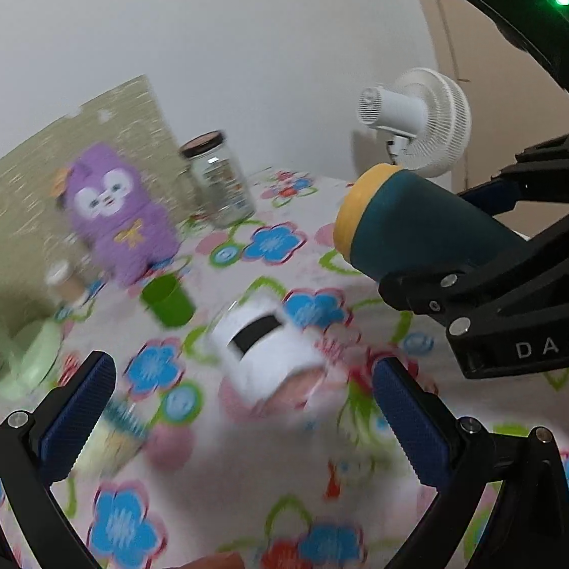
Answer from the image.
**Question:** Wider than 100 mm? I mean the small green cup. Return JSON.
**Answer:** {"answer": false}

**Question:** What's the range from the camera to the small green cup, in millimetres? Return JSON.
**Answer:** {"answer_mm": 352}

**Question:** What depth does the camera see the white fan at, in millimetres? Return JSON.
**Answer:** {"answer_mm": 575}

